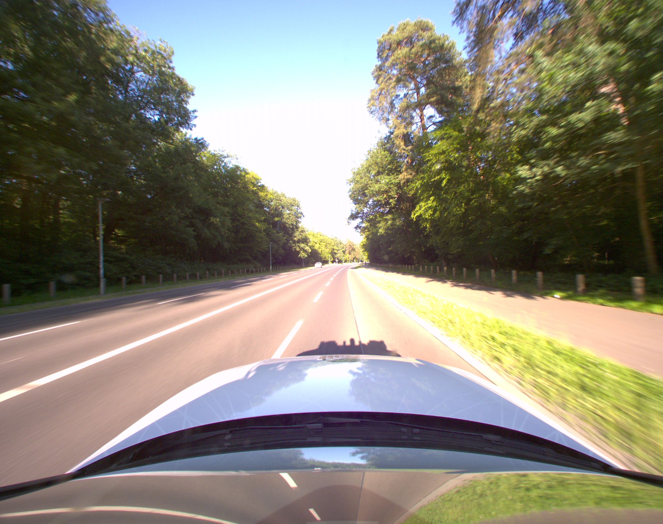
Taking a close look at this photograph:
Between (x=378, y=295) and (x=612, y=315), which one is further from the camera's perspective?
(x=378, y=295)

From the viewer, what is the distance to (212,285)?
16919 millimetres

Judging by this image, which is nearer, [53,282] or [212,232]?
[53,282]

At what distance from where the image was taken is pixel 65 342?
494 cm

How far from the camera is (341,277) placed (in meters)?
23.7

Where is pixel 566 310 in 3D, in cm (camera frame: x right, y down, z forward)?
(635, 135, 684)

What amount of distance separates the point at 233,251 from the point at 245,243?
19.9ft

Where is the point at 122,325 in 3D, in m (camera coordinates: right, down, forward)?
(-5.33, 1.59, 6.18)

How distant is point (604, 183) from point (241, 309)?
13.0m

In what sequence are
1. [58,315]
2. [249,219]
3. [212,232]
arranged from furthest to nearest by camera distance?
[249,219], [212,232], [58,315]

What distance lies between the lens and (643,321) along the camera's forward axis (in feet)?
18.0

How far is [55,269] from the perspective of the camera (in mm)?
13910

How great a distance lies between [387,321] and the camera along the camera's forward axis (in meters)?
6.21

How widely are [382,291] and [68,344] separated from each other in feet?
36.2

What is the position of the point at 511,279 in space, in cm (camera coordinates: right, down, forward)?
(889, 92, 1256)

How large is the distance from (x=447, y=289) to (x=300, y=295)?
23.5ft

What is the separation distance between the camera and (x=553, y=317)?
6170mm

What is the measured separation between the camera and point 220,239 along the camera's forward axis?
29481 millimetres

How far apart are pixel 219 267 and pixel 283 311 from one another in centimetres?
2695

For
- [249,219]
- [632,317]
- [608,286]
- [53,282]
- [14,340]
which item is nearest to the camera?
[14,340]

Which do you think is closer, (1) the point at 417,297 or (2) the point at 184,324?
(2) the point at 184,324

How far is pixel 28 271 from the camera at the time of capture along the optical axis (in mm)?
13085

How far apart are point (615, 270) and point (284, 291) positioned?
1424 centimetres
